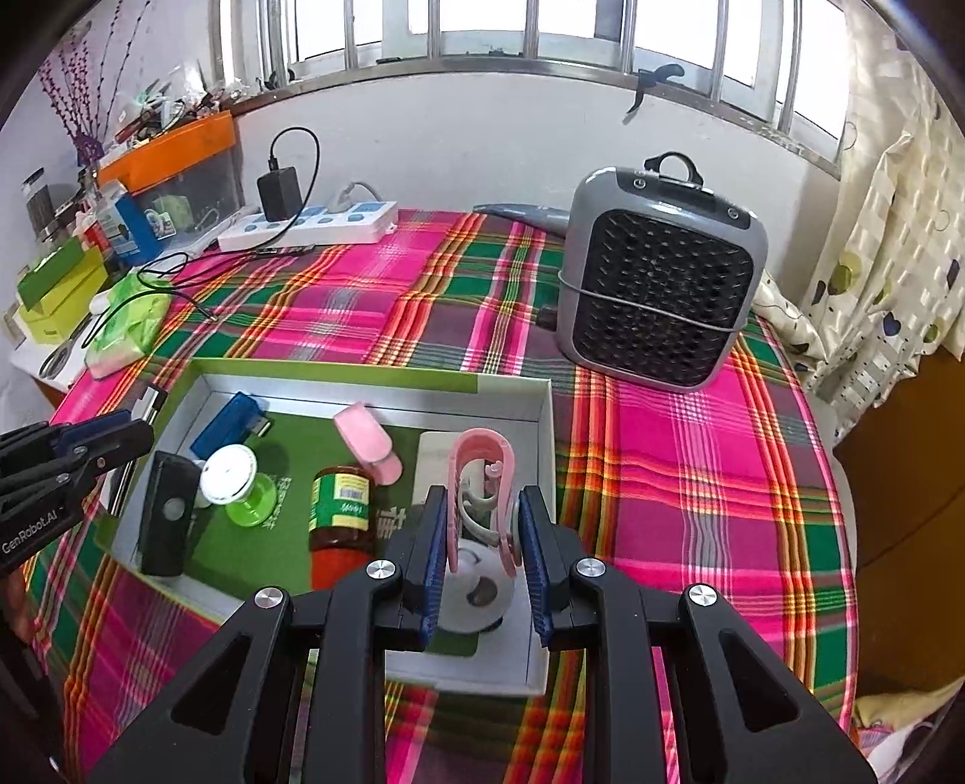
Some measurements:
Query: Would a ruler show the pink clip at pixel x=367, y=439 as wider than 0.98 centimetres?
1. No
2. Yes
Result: 2
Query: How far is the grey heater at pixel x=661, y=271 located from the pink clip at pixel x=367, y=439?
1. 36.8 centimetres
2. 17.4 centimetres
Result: 2
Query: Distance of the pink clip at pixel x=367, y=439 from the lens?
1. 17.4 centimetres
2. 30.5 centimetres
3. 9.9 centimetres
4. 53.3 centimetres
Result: 1
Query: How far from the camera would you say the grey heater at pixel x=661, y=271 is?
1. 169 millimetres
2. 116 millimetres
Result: 1
